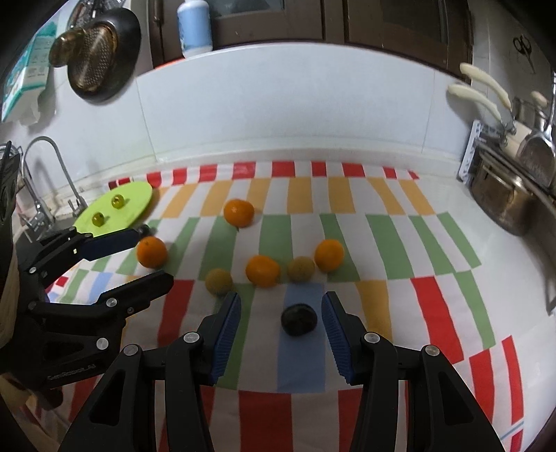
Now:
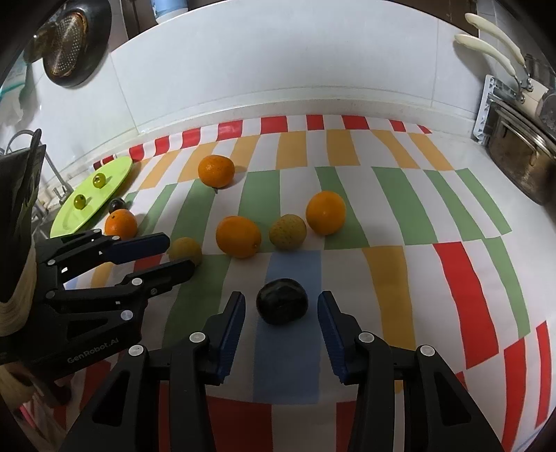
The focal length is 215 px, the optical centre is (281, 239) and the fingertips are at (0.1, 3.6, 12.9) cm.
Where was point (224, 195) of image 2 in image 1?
[244, 233]
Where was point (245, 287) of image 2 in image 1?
[268, 309]
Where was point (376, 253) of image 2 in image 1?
[365, 286]
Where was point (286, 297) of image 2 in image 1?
[303, 315]
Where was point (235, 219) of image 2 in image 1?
[260, 257]
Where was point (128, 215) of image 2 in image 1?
[160, 243]
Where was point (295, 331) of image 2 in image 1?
[308, 341]
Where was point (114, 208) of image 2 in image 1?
[142, 234]
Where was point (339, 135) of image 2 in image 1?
[339, 183]
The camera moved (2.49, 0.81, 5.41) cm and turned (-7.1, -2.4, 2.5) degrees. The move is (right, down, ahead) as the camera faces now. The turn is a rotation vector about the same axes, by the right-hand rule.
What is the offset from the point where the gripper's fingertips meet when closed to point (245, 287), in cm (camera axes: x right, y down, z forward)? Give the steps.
Match in image 1: (268, 309)
Lens distortion: small
Without the rotation = (268, 309) rotated by (7.1, 2.4, -2.5) degrees = (280, 281)
Disparity in x = 280 - 245 = 35 px
Pixels from centre = 280 - 281 = -1 px
Depth = (focal length · move right - pixels from centre · move ahead) / disparity = (215 · 2.49 - (-1) · 5.41) / 35 = (535.35 - (-5.41)) / 35 = 540.76 / 35 = 15.5 cm
Right of the camera = (x - centre x) · depth / focal length = (245 - 281) · 15.5 / 215 = -2.6 cm
Down from the camera = (y - centre y) · depth / focal length = (287 - 239) · 15.5 / 215 = 3.5 cm
Offset = (right, down, depth) - fingertips = (-2.6, 3.5, 15.5) - (0.1, 3.6, 12.9) = (-2.7, -0.1, 2.6) cm
Between the fingers? no
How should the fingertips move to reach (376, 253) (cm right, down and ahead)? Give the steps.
Match in image 1: (365, 286)
Lens distortion: small
Without the rotation = (365, 286) rotated by (7.1, 2.4, -2.5) degrees = (375, 255)
Disparity in y = 255 - 253 = 2 px, too small to triangulate
Estimated depth ≈ 15.6 cm
Right of the camera ≈ 7.5 cm
Down from the camera ≈ 1.1 cm
Offset = (right, down, depth) - fingertips = (7.5, 1.1, 15.6) - (0.1, 3.6, 12.9) = (7.4, -2.5, 2.7) cm
Between the fingers? no
